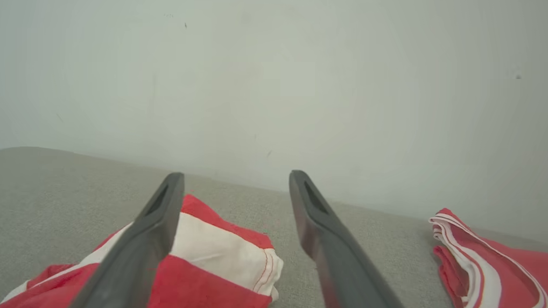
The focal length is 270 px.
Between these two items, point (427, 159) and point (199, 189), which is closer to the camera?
point (199, 189)

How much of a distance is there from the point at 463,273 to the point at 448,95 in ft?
1.048

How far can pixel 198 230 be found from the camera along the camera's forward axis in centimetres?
17.5

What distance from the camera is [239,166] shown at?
1.957 ft

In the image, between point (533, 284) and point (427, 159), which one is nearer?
point (533, 284)

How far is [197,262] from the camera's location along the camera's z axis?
6.31 inches

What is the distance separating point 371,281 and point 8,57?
3.143 ft

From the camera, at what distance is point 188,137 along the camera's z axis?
597 mm

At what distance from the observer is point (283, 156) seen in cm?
57.0

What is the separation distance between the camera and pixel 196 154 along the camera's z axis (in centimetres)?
60.6

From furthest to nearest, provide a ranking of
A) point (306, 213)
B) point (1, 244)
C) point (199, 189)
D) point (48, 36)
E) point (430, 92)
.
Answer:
point (48, 36) > point (430, 92) > point (199, 189) > point (1, 244) > point (306, 213)

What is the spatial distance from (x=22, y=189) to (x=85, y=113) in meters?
0.350

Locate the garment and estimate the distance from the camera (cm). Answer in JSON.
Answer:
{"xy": [209, 276], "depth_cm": 16.3}

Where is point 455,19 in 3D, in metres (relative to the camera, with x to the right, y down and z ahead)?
(0.279, -0.209, 0.443)

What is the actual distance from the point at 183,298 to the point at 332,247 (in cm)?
11.0

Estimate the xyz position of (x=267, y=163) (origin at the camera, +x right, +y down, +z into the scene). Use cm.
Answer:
(-1.5, 2.0, 58.1)

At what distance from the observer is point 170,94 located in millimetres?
571

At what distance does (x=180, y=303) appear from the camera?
5.41 inches
